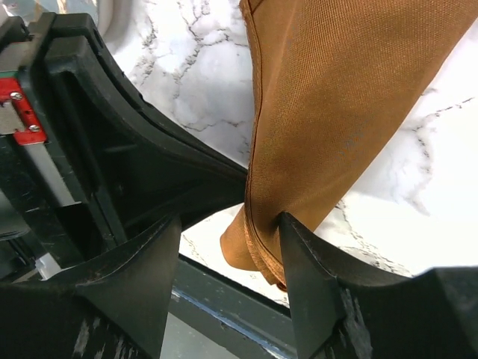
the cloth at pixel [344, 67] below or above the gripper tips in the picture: above
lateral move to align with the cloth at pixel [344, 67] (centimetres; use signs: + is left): -4.4
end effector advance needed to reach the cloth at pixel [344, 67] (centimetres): 1.8
